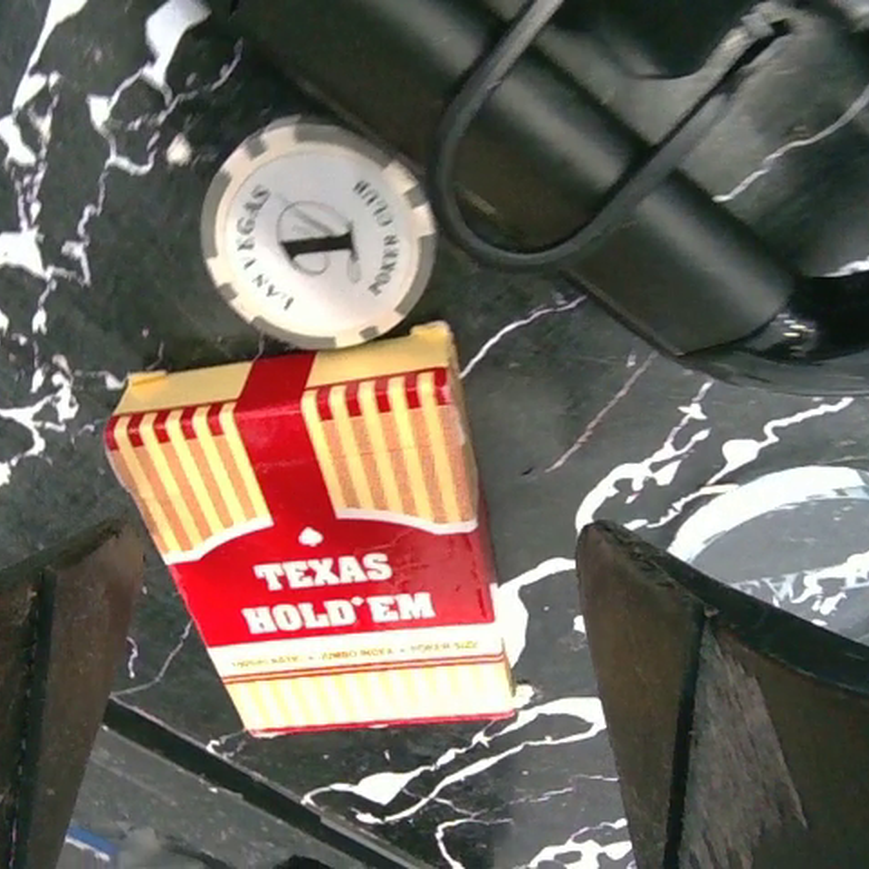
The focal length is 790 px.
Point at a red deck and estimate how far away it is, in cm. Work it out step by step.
Pixel: (323, 525)
Edge pixels: (171, 571), (485, 517)
Span in the image = sqrt((485 - 171)^2 + (571 - 517)^2) = 319 px
Actual span ≈ 6.5 cm
Distance = focal length * actual span / span in the image = 790 * 6.5 / 319 = 16.1 cm
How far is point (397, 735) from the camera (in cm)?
22.9
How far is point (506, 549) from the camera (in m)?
0.182
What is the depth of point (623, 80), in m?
0.101
